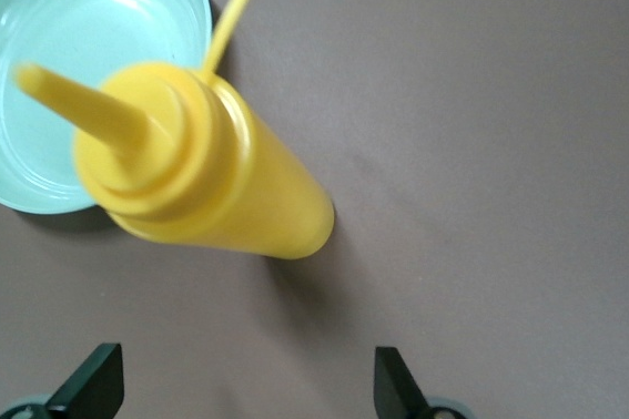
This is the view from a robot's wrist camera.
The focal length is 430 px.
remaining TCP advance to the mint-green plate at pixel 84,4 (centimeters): 16.3
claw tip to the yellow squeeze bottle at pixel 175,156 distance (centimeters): 10.0
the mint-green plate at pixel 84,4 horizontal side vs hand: left
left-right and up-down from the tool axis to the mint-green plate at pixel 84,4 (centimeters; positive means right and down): [-12.8, -18.2]
